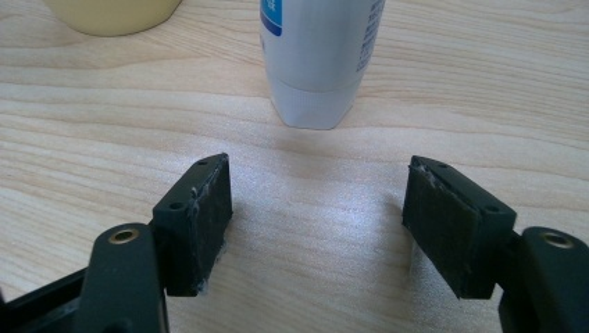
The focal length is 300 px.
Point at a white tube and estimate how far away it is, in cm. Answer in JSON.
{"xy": [317, 35], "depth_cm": 8.3}
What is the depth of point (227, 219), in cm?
9.9
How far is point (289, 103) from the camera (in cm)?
11.2
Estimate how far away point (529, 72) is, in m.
0.142
